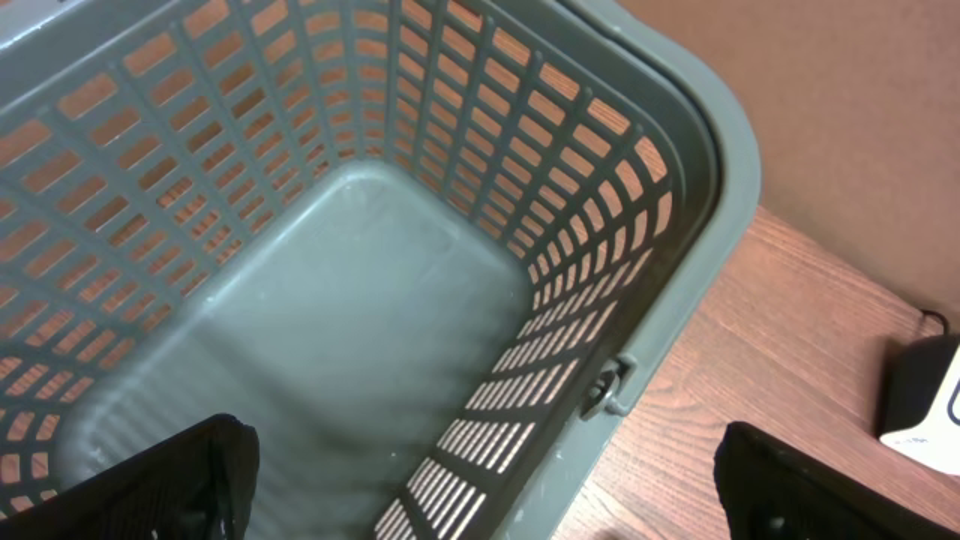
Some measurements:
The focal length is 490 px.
distance left right from fingers to the grey basket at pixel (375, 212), in centimeters? Count right as positive. -10.2
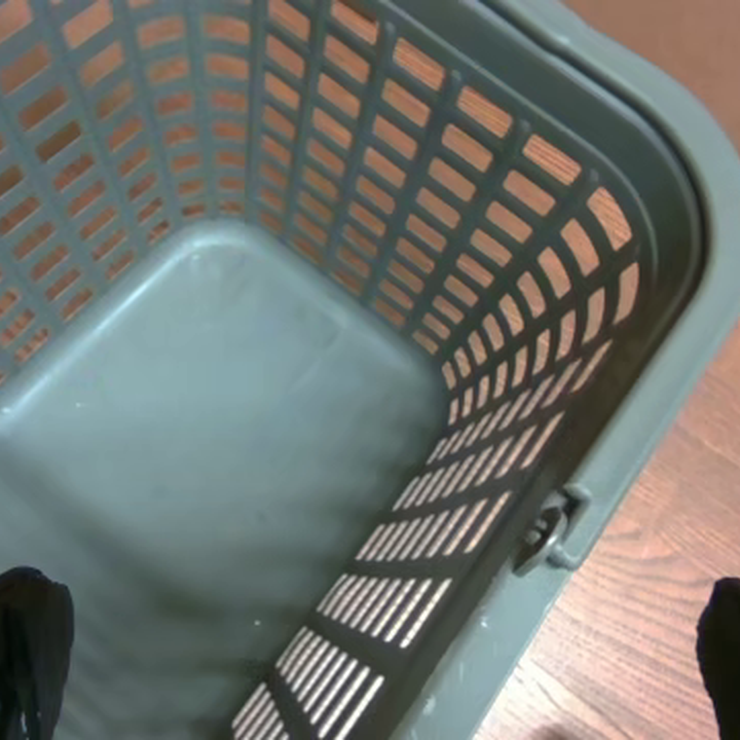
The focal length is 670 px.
distance left right from fingers to the grey plastic lattice basket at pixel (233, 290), in centimeters? Positive means right. -10.2
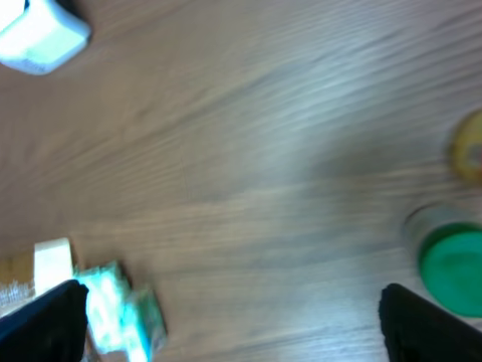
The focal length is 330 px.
distance left right from fingers to the green packet, in centimeters? Positive means right. -13.8
